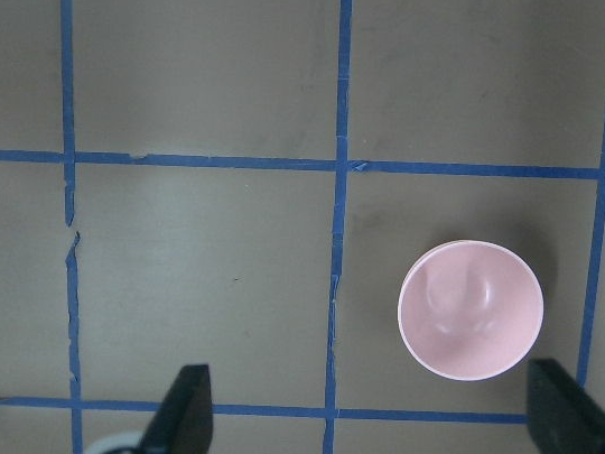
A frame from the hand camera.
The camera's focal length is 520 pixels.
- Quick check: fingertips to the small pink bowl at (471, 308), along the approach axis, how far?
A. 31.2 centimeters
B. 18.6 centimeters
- A
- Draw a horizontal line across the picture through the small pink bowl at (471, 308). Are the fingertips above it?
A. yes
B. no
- B
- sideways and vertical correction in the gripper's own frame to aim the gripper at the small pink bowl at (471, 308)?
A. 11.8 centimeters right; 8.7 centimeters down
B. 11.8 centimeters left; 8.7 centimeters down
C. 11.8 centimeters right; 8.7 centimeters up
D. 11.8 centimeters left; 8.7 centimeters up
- A
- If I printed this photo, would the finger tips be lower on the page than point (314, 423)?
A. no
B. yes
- A
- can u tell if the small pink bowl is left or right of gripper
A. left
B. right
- B
